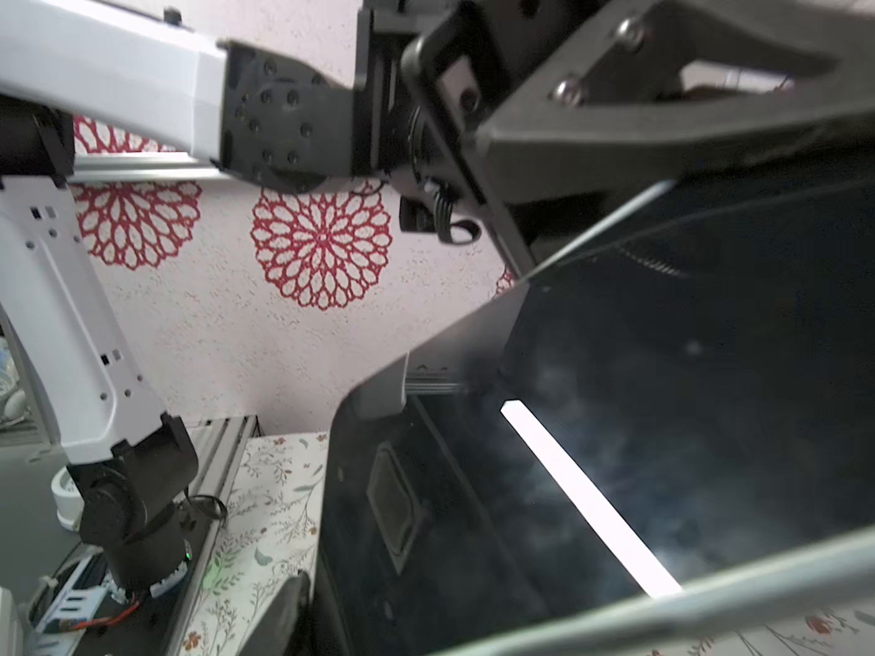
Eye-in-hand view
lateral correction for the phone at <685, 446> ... Right
